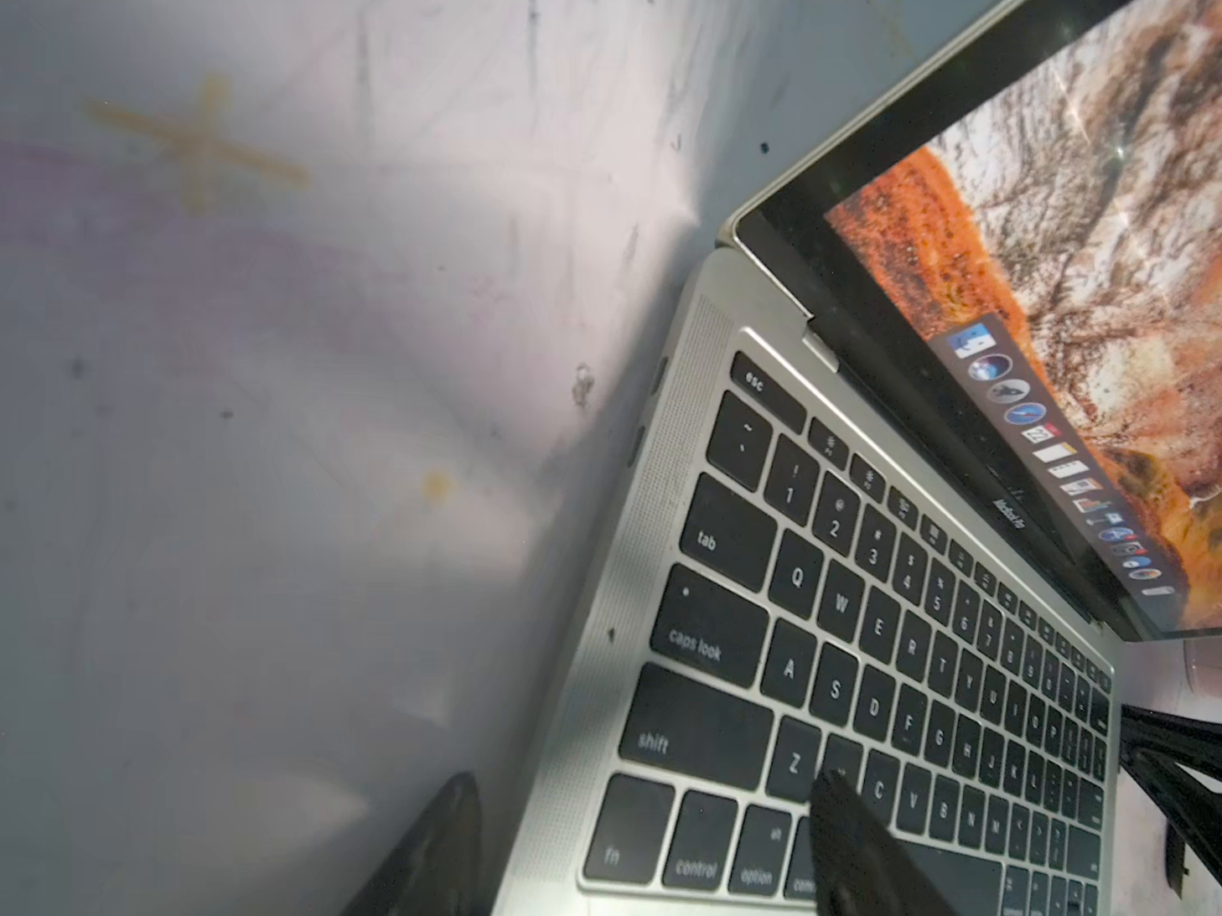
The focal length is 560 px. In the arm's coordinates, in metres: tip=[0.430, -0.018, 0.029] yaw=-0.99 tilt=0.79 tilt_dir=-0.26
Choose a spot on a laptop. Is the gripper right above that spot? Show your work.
Laptop: pixel (1056, 403)
Going straight down, the gripper lands at: (623, 766)
Offset right in the picture ~ 0.116 m
Offset up in the picture ~ 0.065 m
Picture right, in the arm's axes = (cos(yaw), sin(yaw)) = (cos(-0.99), sin(-0.99)) = (0.549, -0.836)
Picture up, in the arm's axes = (-sin(yaw), cos(yaw)) = (0.836, 0.549)
Move = offset right * picture right + offset up * picture up = 0.116 * (0.549, -0.836) + 0.065 * (0.836, 0.549) = (0.118, -0.061) m
Goal = tip + move = (0.430, -0.018) + (0.118, -0.061) = (0.548, -0.079) m
Length of the move = sqrt(0.118**2 + (-0.061)**2) = 0.133 m
Lined up (within 0.02 m)? 0.133 >= 0.02, so no
